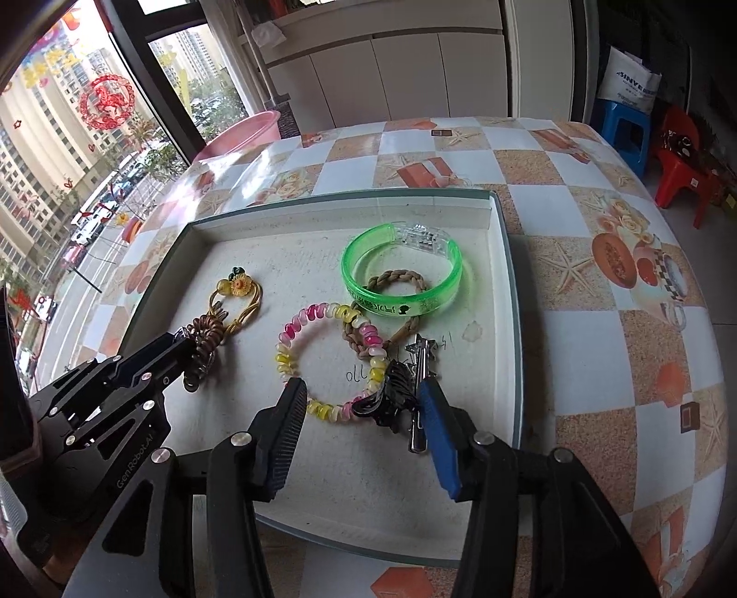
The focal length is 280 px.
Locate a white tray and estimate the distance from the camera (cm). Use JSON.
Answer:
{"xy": [346, 216], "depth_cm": 21.2}

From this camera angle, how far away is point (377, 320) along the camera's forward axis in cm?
17.1

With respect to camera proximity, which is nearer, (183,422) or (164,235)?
(183,422)

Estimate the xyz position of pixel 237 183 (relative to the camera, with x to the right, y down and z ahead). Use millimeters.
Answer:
(-172, -184, 339)

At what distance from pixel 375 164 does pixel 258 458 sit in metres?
0.29

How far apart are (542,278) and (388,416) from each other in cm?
13.5

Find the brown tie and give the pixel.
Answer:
[207, 336]

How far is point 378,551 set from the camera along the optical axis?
0.08m

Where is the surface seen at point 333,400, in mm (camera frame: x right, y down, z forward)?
(-15, 48, 153)

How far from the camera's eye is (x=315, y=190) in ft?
0.89

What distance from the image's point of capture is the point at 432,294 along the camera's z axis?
14.9 cm

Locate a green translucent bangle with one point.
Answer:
[401, 308]

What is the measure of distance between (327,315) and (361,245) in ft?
0.18

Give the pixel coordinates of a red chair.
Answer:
(680,165)

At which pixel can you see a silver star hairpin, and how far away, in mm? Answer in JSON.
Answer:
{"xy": [419, 359], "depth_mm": 147}

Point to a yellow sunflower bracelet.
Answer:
(240, 288)

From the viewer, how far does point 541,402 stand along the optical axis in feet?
0.41

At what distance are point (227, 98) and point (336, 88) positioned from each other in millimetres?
568

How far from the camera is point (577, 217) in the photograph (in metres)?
0.17

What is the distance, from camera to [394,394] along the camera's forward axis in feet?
0.43

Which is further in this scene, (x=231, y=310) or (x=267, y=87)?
(x=267, y=87)

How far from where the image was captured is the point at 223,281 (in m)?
0.21

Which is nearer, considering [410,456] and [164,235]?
[410,456]
